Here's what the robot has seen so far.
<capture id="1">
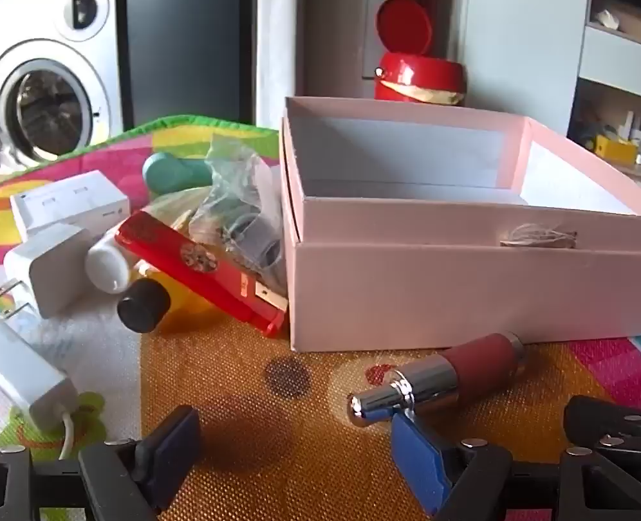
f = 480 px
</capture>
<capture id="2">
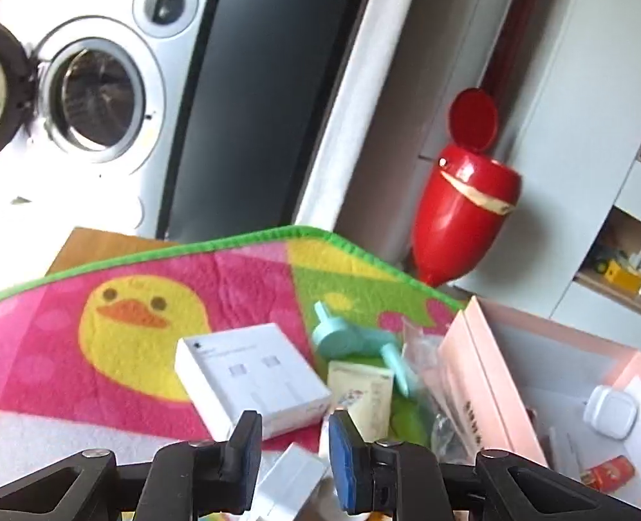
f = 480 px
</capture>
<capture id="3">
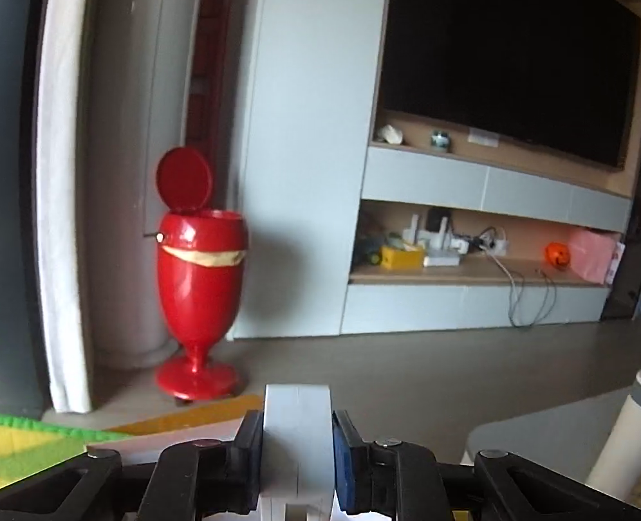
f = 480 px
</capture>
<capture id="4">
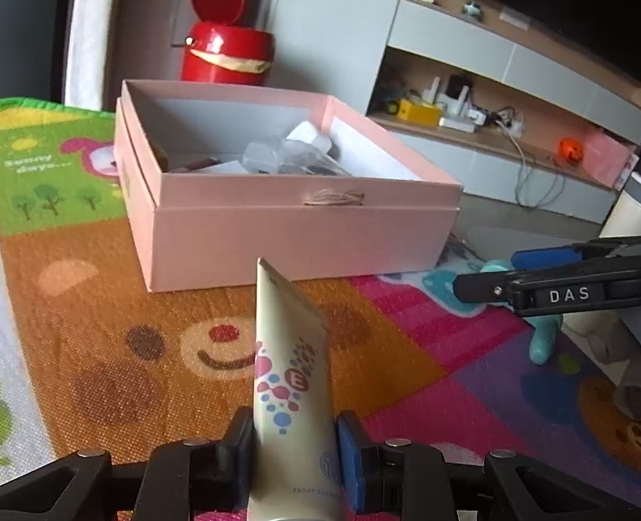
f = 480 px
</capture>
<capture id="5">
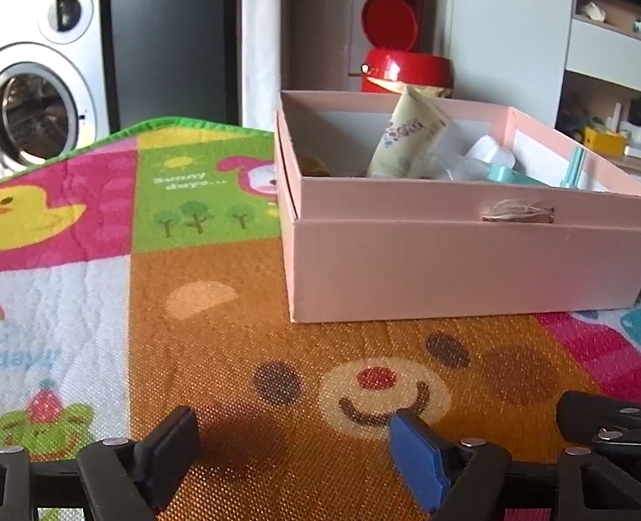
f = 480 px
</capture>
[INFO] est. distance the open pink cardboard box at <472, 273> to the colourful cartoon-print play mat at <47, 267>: 22.7 cm.
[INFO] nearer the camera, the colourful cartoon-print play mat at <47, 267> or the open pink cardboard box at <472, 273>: The open pink cardboard box.
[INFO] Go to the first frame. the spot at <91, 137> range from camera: 125.1 cm.
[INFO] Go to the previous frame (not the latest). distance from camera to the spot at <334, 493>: 11.5 cm.
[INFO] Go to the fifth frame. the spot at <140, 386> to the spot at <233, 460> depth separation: 2.6 cm.
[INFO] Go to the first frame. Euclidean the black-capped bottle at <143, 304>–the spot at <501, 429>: 15.1 cm.
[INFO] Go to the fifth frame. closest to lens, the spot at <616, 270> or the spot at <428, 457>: The spot at <428, 457>.
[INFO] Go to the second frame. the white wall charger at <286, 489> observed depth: 18.8 cm.
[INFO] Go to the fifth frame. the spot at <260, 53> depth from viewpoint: 111.1 cm.
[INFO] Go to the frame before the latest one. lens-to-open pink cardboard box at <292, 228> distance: 25.9 cm.
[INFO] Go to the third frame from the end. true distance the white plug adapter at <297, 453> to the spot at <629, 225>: 299.7 cm.
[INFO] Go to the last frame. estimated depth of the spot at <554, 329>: 21.7 cm.
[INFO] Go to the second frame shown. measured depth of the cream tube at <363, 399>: 27.9 cm.
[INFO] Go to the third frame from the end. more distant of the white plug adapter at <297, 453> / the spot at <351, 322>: The spot at <351, 322>.
